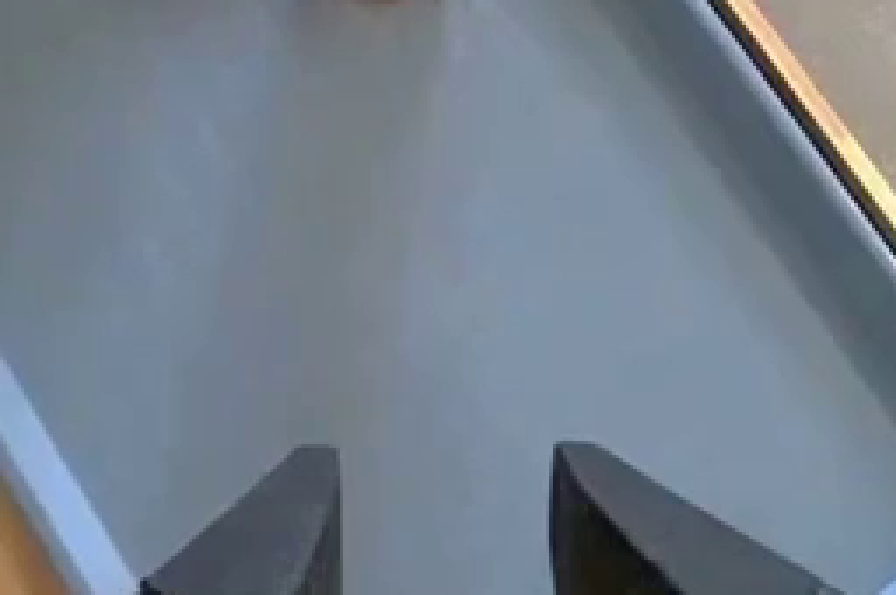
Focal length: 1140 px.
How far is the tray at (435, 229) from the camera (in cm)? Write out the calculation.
Physical size ~ 35.2 cm
Opposite edges: (36, 527), (768, 88)
Size in the image = sqrt((768 - 36)**2 + (527 - 88)**2) = 854 px
Depth = focal length * physical size / size in the image = 1140 * 35.2 / 854 = 47.0 cm
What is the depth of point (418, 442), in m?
0.458
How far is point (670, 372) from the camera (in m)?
0.477
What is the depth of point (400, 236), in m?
0.479
